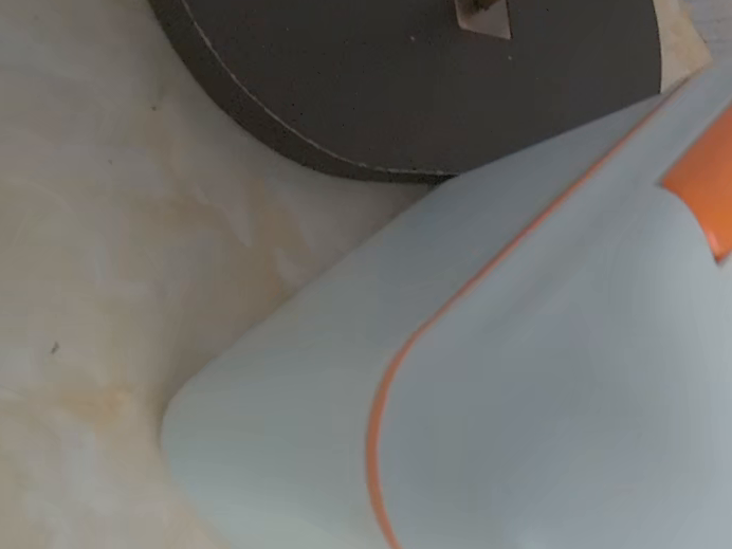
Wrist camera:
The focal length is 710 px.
[request] What's the range from the camera to the spot at (x=31, y=33)?
[reply] 229 millimeters
[request] What's the depth to the spot at (x=74, y=22)?
[reply] 234 millimeters
[request] nearer the camera? the spot at (x=336, y=467) or the spot at (x=160, y=353)
[reply] the spot at (x=336, y=467)
[request] What's the range from the camera to the spot at (x=114, y=524)?
[reply] 219 millimeters
[request] How far is the spot at (x=37, y=2) away from the spot at (x=114, y=524)?
[reply] 127 millimeters
[request] Compute the depth of the spot at (x=37, y=2) in camera coordinates.
[reply] 230 millimeters
